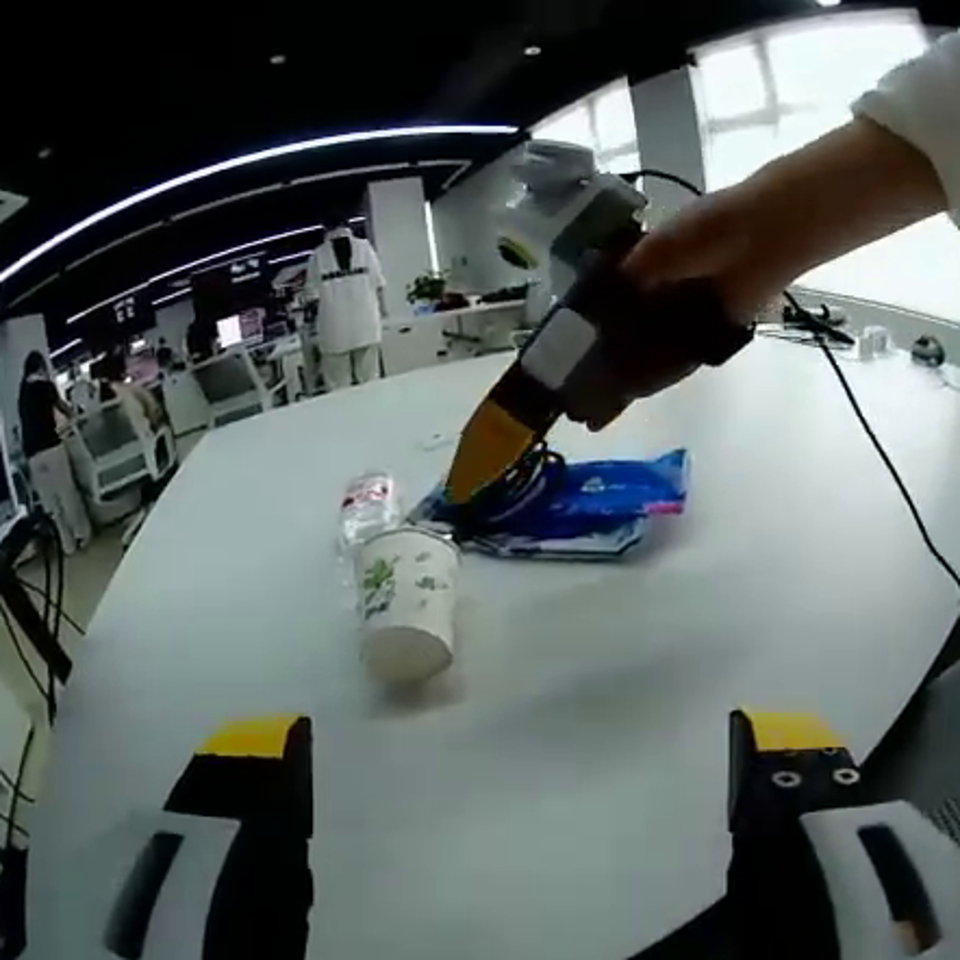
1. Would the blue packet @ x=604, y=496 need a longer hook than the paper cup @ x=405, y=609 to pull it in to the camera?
Yes.
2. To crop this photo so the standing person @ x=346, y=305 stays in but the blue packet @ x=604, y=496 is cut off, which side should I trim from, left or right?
Right.
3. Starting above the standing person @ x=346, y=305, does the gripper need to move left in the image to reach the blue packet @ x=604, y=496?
No.
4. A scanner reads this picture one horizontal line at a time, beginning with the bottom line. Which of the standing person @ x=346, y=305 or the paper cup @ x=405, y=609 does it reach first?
The paper cup.
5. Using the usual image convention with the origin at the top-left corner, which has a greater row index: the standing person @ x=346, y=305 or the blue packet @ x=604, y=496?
The blue packet.
